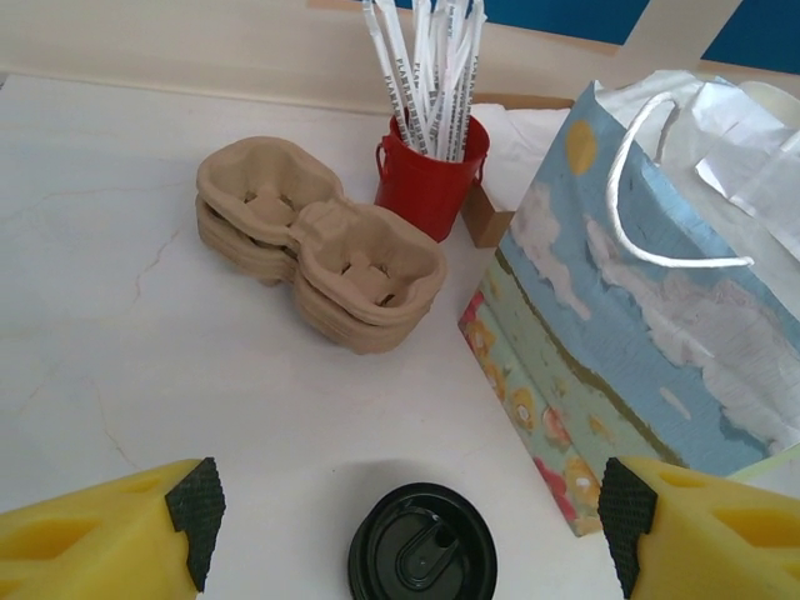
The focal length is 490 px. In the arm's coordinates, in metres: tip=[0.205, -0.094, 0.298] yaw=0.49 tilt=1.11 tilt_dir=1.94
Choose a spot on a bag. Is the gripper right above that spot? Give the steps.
Bag: at (650, 314)
Where the gripper would land: below the picture
Offset right in the picture ≈ 0.156 m
Offset up in the picture ≈ 0.124 m
Picture right, in the arm's axes = (cos(yaw), sin(yaw)) = (cos(0.49), sin(0.49)) = (0.882, 0.471)
Picture up, in the arm's axes = (-sin(yaw), cos(yaw)) = (-0.471, 0.882)
Move = offset right × picture right + offset up × picture up = 0.156 × (0.882, 0.471) + 0.124 × (-0.471, 0.882) = (0.079, 0.183) m
New position = tip + move = (0.205, -0.094) + (0.079, 0.183) = (0.284, 0.089) m
Distance to move = √(0.079² + 0.183²) = 0.199 m
Lined up (within 0.02 m)? 0.199 ≥ 0.02, so no
